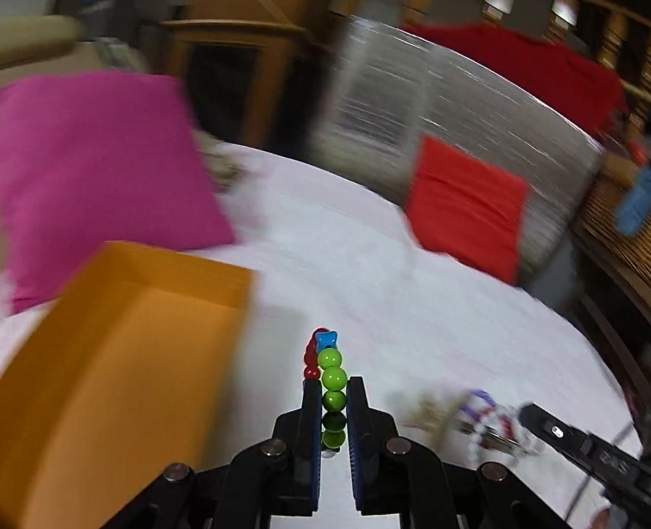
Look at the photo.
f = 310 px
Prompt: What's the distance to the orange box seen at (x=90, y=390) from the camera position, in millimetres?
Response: Roughly 216 millimetres.

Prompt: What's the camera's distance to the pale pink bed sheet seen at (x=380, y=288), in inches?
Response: Roughly 20.0 inches.

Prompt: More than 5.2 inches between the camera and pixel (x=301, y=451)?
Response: No.

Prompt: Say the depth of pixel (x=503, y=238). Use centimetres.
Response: Roughly 84.1 centimetres.

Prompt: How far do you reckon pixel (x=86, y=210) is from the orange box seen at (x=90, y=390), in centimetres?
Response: Roughly 21.9 centimetres.

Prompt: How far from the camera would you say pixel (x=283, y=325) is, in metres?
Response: Roughly 0.368 metres.

